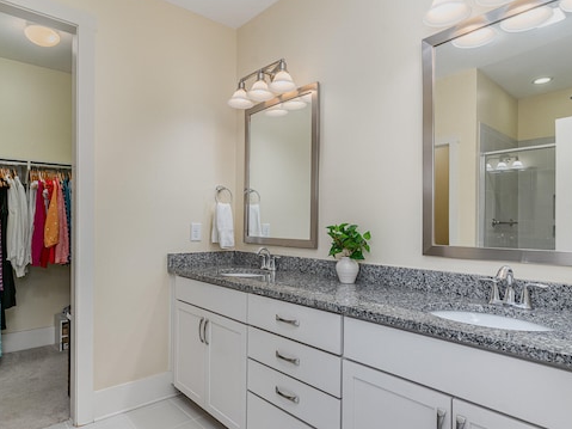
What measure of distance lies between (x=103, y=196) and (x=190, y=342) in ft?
3.37

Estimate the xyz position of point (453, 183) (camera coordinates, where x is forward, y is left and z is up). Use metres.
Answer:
(1.60, -0.73, 0.13)

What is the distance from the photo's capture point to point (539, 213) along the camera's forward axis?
1368 mm

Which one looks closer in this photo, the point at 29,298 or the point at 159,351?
the point at 159,351

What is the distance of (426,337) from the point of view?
3.55 ft

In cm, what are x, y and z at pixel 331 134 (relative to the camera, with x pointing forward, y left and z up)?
(212, -26, 46)

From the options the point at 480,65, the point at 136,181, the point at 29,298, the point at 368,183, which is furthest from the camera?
the point at 29,298

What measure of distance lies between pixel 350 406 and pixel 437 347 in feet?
1.38

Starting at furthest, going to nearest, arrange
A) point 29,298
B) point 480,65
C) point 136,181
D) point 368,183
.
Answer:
point 29,298
point 136,181
point 368,183
point 480,65

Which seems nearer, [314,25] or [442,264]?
[442,264]

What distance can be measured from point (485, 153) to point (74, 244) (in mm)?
2162

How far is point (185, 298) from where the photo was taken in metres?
2.25

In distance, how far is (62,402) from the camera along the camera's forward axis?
2246mm

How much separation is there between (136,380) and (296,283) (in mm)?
1307

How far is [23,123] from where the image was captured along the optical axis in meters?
3.25

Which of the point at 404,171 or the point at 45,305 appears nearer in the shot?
the point at 404,171

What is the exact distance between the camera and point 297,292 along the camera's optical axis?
1.52 meters

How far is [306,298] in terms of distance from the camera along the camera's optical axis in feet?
4.71

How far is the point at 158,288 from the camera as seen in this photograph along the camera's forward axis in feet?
7.80

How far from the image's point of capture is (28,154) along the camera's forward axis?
3.26 meters

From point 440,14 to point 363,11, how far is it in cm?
63

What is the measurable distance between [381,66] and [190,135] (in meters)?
1.36

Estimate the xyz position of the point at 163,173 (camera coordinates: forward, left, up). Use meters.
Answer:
(2.40, 0.82, 0.27)
